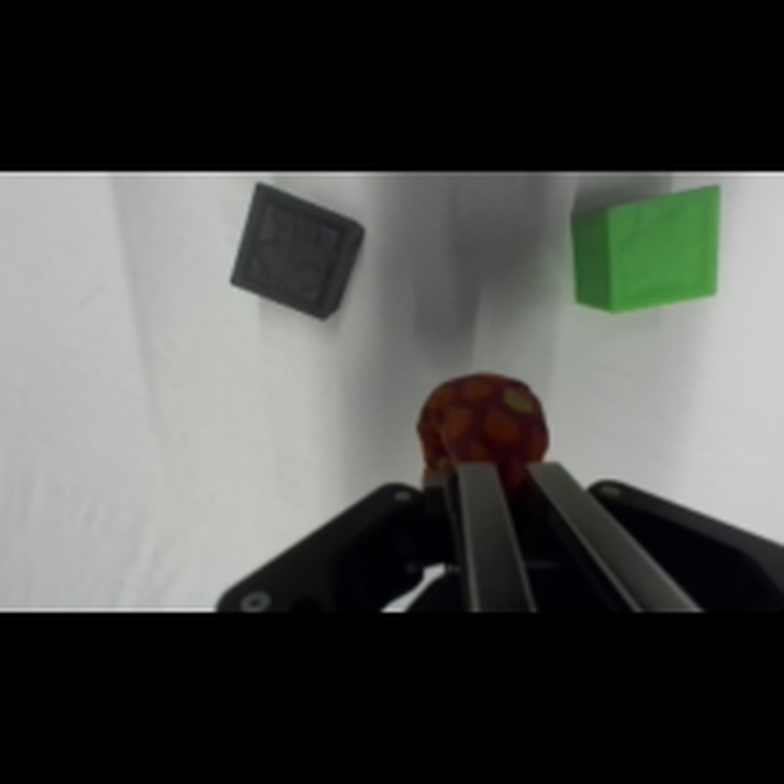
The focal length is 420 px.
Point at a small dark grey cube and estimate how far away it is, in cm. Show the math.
Location: (299, 250)
Endpoints: (277, 299), (314, 205)
Size in pixels = √((314 − 277)² + (299 − 205)²) = 101 px
Real size ≈ 5.3 cm
Distance from the camera = focal length × real size / size in pixels = 420 × 5.3 / 101 = 22.0 cm
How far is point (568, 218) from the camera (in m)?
0.267
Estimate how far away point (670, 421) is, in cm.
30.5
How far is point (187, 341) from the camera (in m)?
0.293
